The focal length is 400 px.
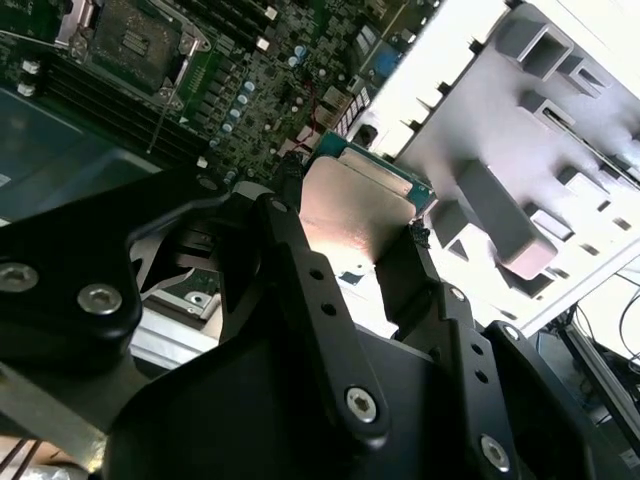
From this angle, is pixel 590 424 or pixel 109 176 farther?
pixel 109 176

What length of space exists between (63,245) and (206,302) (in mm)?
199

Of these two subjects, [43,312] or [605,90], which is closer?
[43,312]

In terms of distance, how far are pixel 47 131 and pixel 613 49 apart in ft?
1.538

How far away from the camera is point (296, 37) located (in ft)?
1.008

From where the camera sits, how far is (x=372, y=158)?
13.6 cm

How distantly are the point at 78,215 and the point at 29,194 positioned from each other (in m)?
0.231

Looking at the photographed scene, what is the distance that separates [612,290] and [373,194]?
5.274 feet

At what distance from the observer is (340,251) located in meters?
0.153

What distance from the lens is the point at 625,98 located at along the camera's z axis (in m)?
0.342

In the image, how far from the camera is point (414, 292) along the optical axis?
0.128 metres

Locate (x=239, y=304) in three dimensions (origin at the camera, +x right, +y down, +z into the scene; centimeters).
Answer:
(-2.0, 1.6, 9.9)

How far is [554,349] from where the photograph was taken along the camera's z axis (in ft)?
5.649

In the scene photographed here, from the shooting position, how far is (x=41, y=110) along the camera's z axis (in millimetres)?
334

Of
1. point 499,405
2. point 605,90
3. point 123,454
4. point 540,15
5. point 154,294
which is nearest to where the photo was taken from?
point 123,454

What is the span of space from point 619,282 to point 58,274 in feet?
5.549

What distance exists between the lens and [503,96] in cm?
34.4

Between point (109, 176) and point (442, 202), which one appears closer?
point (109, 176)

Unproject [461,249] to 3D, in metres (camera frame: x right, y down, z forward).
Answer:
(0.146, 0.012, 0.405)

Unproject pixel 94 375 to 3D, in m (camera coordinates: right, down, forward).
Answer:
(-0.035, 0.022, 0.062)

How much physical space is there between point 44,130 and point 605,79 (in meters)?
0.453

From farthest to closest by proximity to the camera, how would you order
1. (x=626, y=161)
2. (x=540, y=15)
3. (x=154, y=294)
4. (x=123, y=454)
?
(x=626, y=161) > (x=540, y=15) > (x=154, y=294) > (x=123, y=454)

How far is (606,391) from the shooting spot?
3.616 ft
